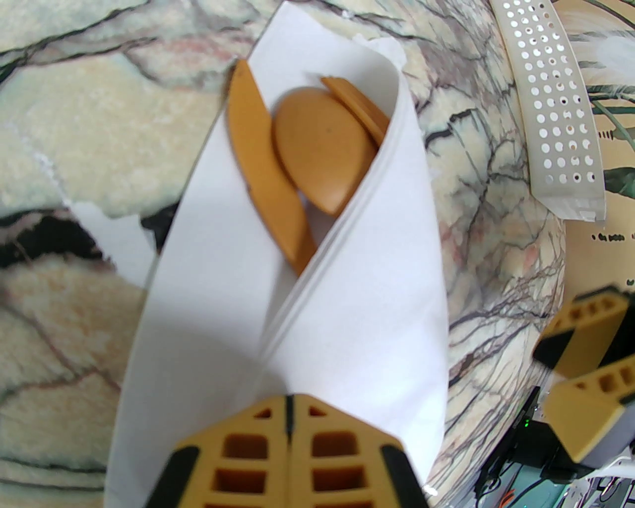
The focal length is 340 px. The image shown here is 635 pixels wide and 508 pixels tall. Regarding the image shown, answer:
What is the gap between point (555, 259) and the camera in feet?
1.104

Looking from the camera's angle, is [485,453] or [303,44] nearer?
[303,44]

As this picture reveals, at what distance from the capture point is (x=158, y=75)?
72 mm

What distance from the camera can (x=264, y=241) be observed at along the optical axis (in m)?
0.090

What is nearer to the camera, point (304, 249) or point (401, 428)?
point (304, 249)

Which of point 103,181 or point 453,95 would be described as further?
point 453,95

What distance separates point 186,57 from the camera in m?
0.075

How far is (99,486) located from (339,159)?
11.5 cm

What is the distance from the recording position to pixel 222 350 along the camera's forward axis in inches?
3.29

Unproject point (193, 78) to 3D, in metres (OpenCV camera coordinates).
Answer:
(-0.025, -0.044, 0.077)

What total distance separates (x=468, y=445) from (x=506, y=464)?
20.0 centimetres

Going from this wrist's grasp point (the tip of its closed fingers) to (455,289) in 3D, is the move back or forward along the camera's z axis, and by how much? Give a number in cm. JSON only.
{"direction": "forward", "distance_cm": 5.9}

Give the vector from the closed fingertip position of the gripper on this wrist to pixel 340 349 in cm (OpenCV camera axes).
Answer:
(2.1, -1.3, 0.6)

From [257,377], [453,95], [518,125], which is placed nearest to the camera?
[257,377]

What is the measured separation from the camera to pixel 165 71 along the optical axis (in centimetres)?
7.3

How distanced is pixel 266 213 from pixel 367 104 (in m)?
0.046

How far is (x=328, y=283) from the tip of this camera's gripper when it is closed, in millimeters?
38

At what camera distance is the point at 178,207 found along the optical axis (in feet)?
0.252

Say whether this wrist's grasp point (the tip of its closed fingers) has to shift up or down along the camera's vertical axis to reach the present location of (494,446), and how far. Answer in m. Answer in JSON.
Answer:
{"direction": "down", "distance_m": 0.174}

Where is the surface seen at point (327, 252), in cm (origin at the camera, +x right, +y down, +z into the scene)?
(1.0, 0.2, 8.8)

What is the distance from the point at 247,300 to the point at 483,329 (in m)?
0.168

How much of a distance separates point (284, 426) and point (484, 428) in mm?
251

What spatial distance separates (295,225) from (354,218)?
0.052 ft

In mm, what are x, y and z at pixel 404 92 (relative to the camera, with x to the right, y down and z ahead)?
(36, -47, 91)

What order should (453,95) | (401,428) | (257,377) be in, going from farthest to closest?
(453,95) > (401,428) > (257,377)

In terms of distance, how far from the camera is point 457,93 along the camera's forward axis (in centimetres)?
15.6

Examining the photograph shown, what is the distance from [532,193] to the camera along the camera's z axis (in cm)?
23.8
